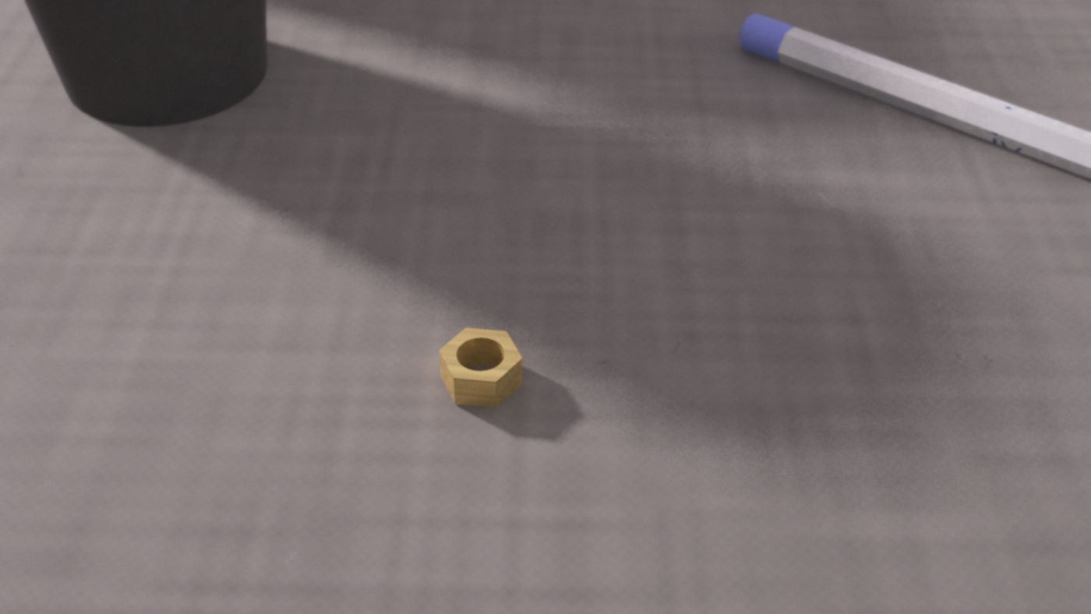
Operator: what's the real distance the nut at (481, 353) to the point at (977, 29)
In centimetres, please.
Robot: 17.7
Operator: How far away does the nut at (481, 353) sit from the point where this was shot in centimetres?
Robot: 21.9
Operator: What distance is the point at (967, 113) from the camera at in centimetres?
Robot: 27.5
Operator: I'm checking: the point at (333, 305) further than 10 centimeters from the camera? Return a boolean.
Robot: true
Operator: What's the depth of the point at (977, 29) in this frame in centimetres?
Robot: 31.6
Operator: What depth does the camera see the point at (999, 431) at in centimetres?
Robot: 21.0
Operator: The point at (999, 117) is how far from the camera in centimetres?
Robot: 27.1
